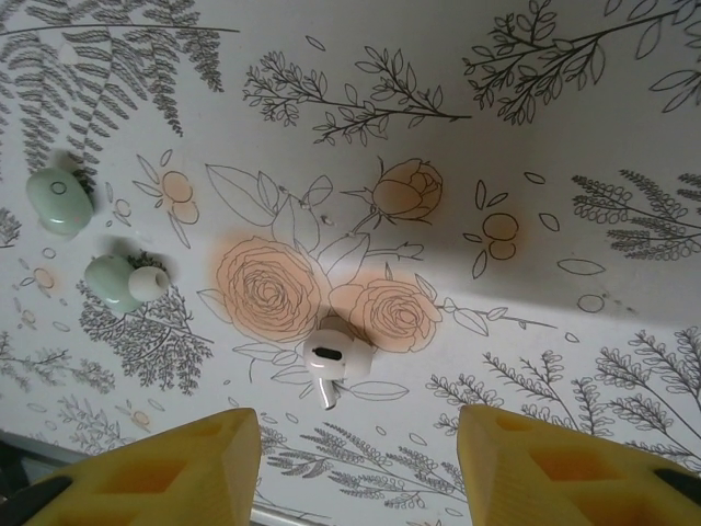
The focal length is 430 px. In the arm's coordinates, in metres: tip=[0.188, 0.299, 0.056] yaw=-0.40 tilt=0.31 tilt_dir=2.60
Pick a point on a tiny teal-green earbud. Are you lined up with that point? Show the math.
Tiny teal-green earbud: at (59, 199)
Where the gripper would land: (399, 324)
Error right in the picture ≈ -0.108 m
Error up in the picture ≈ 0.037 m
Picture right, in the arm's axes = (cos(yaw), sin(yaw)) = (cos(-0.40), sin(-0.40)) = (0.921, -0.389)
Picture up, in the arm's axes = (-sin(yaw), cos(yaw)) = (0.389, 0.921)
Move = error right * picture right + error up * picture up = -0.108 * (0.921, -0.389) + 0.037 * (0.389, 0.921) = (-0.085, 0.076) m
Goal = tip + move = (0.188, 0.299) + (-0.085, 0.076) = (0.103, 0.375) m
Length of the move = sqrt((-0.085)^2 + 0.076^2) = 0.114 m
Lined up (within 0.02 m)? 0.114 >= 0.02, so no
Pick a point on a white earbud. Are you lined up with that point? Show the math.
White earbud: at (334, 356)
Where the gripper would land: (399, 324)
Error right in the picture ≈ -0.018 m
Error up in the picture ≈ -0.006 m
Picture right, in the arm's axes = (cos(yaw), sin(yaw)) = (cos(-0.40), sin(-0.40)) = (0.921, -0.389)
Picture up, in the arm's axes = (-sin(yaw), cos(yaw)) = (0.389, 0.921)
Move = error right * picture right + error up * picture up = -0.018 * (0.921, -0.389) + (-0.006) * (0.389, 0.921) = (-0.019, 0.001) m
Goal = tip + move = (0.188, 0.299) + (-0.019, 0.001) = (0.169, 0.300) m
Length of the move = sqrt((-0.019)^2 + 0.001^2) = 0.019 m
Lined up (within 0.02 m)? 0.019 < 0.02, so yes
